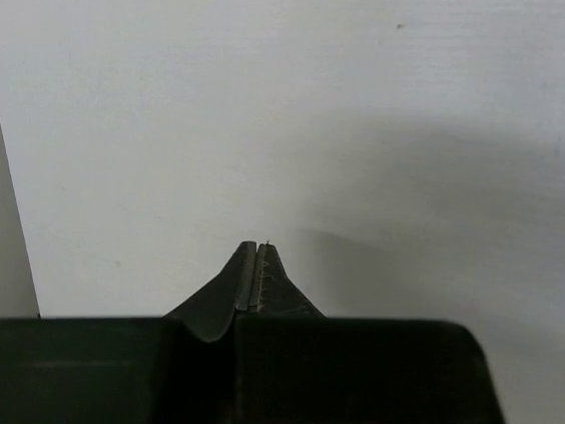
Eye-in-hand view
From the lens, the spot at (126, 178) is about 10.1 in away.
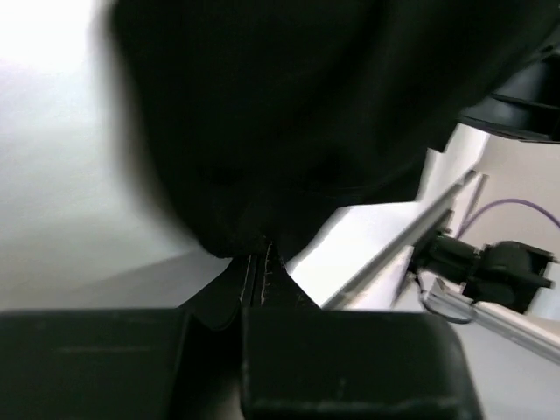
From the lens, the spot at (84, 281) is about 4.0 in away.
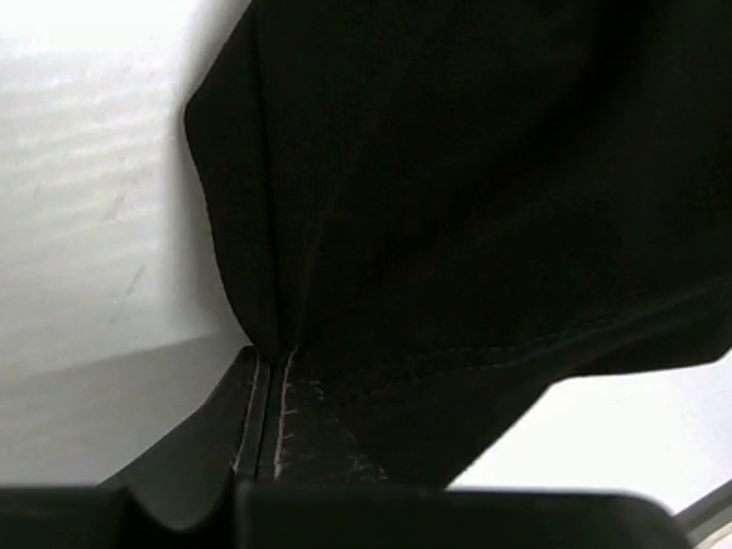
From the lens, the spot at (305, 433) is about 3.8 in away.
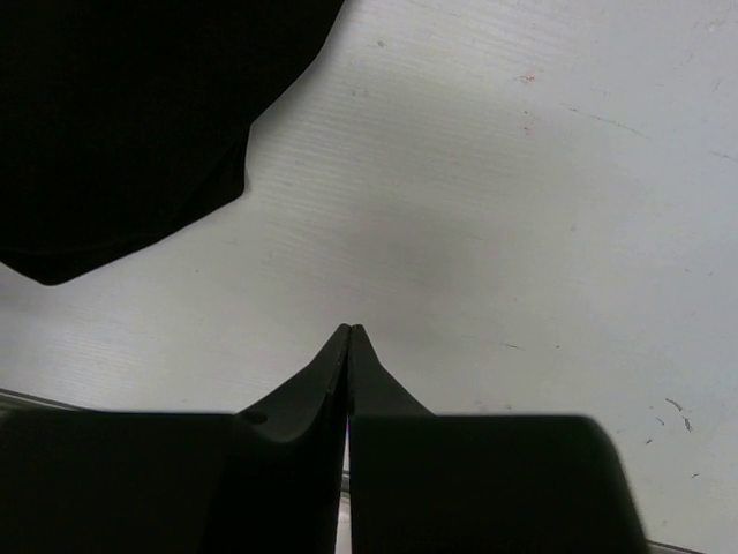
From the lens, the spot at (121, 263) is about 10.5 in away.
